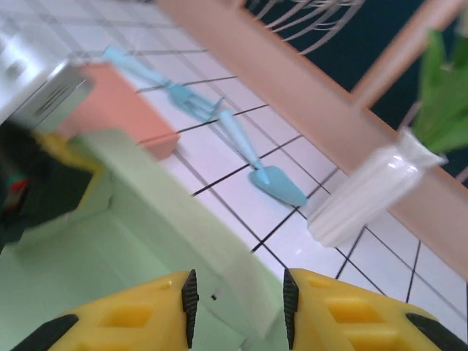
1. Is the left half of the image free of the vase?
Yes.
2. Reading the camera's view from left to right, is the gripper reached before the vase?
Yes.
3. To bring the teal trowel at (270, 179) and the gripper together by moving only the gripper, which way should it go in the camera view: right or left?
Right.
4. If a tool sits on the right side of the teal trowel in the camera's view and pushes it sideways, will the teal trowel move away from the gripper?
No.
